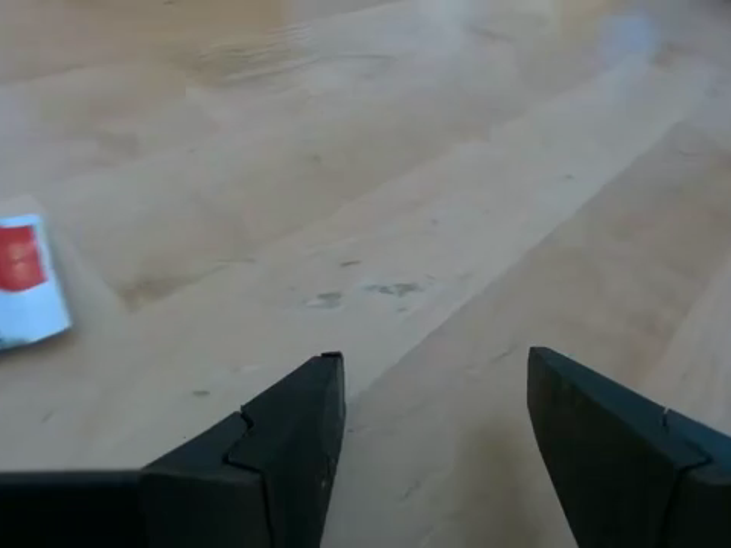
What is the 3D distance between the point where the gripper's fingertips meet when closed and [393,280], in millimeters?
30

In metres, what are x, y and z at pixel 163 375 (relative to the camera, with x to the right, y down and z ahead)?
(-0.041, 0.020, 0.100)

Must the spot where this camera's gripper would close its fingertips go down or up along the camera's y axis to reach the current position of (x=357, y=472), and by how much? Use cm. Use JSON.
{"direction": "down", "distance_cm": 2.0}

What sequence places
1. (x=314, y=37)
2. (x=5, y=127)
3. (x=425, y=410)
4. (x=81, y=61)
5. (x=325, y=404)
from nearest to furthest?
(x=325, y=404)
(x=425, y=410)
(x=5, y=127)
(x=81, y=61)
(x=314, y=37)

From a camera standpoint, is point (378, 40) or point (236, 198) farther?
point (378, 40)

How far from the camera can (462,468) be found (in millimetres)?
105

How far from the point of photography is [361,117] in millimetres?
169

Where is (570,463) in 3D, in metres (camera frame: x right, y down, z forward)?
(0.036, 0.033, 0.083)

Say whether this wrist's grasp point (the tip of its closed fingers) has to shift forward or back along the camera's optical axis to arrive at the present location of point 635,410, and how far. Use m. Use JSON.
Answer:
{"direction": "back", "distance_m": 0.036}

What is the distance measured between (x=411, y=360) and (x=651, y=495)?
0.062 m

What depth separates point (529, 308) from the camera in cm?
13.4

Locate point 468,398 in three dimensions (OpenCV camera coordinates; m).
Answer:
(0.024, 0.029, 0.115)

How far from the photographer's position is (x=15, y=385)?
94 millimetres

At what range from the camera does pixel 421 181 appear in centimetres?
15.6

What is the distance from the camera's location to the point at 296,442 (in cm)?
7.1

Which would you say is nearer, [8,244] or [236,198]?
[8,244]

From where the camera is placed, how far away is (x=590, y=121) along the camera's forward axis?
0.199 meters

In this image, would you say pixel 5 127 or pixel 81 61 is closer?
pixel 5 127

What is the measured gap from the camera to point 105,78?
15.2 cm

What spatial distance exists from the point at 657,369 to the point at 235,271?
11.3 cm

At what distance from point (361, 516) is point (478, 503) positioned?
0.025 metres

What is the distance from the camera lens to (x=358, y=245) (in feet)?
0.444

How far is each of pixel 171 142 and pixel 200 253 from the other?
0.133 ft

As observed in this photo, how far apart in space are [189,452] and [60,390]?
47 mm

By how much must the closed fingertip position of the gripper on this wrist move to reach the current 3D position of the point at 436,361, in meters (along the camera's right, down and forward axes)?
(0.003, 0.001, 0.010)

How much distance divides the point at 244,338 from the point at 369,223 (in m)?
0.050

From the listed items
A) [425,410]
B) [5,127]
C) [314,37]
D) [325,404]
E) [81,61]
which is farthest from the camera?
[314,37]
